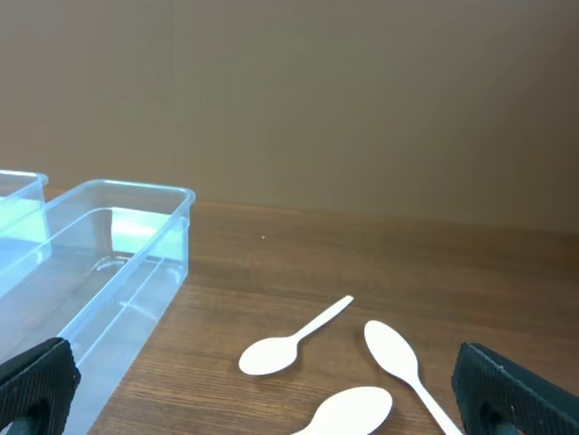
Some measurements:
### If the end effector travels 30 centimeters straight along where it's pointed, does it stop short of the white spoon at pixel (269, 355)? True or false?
False

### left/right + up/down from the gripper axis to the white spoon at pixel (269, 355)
0.3 centimeters right, 17.9 centimeters down

